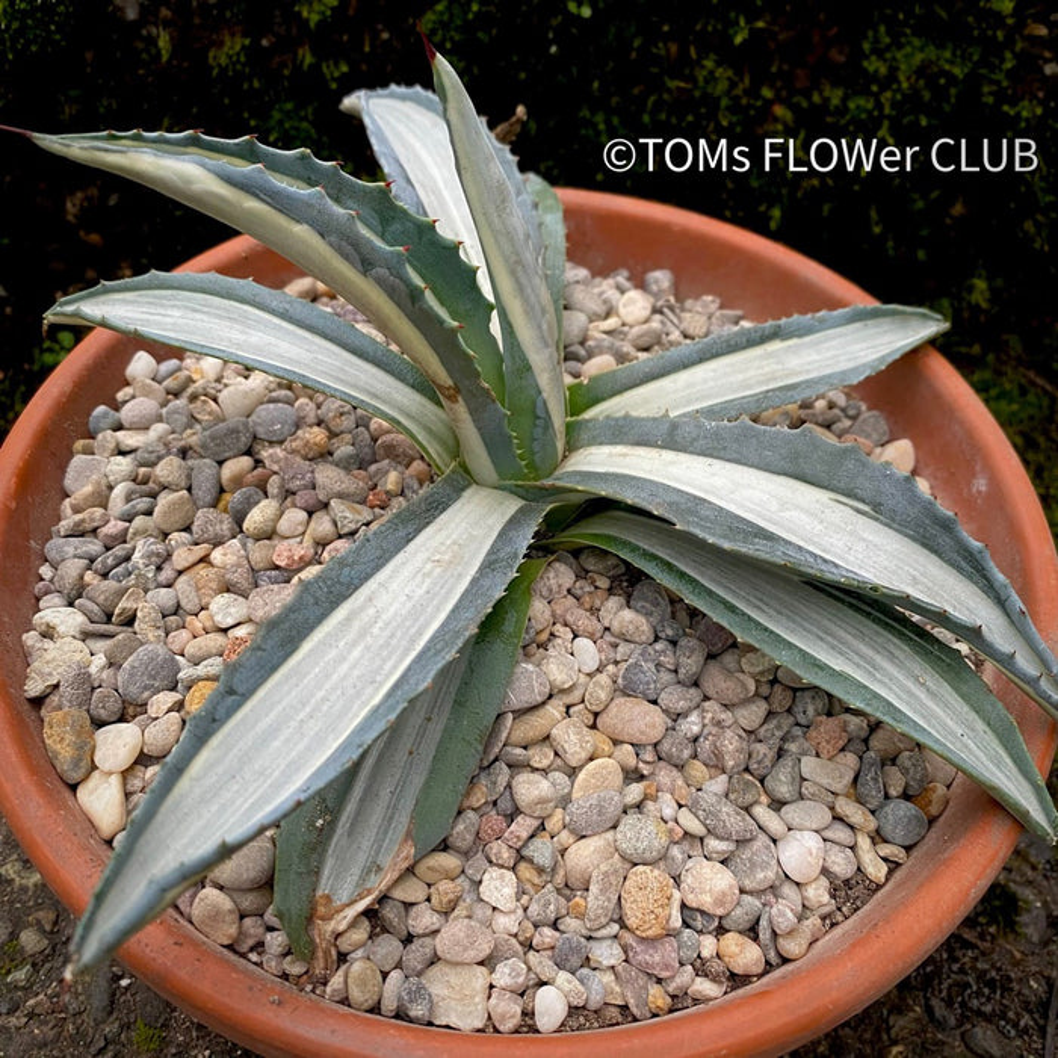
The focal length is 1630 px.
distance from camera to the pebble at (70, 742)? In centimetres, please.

The distance from the camera to the pebble at (70, 742) is 52.3 centimeters.

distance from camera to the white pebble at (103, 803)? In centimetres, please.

The distance from the camera to the white pebble at (103, 803) is 51.6 centimeters.

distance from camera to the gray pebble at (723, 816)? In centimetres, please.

The distance from the camera to the gray pebble at (723, 816) is 51.8 centimeters.

